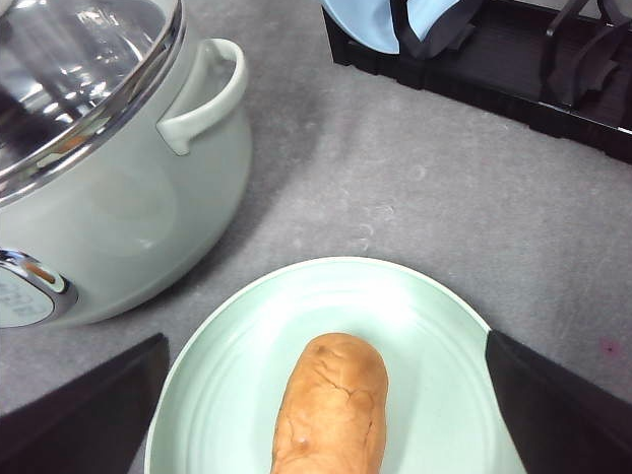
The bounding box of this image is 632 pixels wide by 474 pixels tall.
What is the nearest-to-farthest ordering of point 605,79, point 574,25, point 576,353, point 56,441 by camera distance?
1. point 56,441
2. point 576,353
3. point 605,79
4. point 574,25

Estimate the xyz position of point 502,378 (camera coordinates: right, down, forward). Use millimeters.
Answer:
(45, 34, 110)

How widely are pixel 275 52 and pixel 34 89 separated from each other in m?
0.217

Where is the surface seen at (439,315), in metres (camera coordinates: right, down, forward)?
(0.072, 0.046, 0.268)

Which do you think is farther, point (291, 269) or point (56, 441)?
point (291, 269)

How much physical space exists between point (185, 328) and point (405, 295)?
15.1 centimetres

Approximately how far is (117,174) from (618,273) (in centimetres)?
28.9

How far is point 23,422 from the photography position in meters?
0.081

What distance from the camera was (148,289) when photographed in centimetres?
29.4

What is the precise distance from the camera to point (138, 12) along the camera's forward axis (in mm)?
336

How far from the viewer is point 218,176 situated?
0.977 ft

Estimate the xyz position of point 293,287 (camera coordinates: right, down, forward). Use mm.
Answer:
(-15, 33, 295)

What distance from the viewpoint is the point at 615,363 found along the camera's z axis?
247 mm

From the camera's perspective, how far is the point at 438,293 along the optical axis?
0.265 m

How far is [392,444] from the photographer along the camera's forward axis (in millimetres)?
247

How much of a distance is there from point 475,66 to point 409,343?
0.805ft

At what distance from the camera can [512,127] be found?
0.349 meters

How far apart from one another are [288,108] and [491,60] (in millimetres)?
177

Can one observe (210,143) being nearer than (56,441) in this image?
No

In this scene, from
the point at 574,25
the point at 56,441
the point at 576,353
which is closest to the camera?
the point at 56,441

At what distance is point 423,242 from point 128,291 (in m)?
0.192

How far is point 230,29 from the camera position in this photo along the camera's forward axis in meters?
0.503

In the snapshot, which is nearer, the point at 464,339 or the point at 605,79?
the point at 464,339
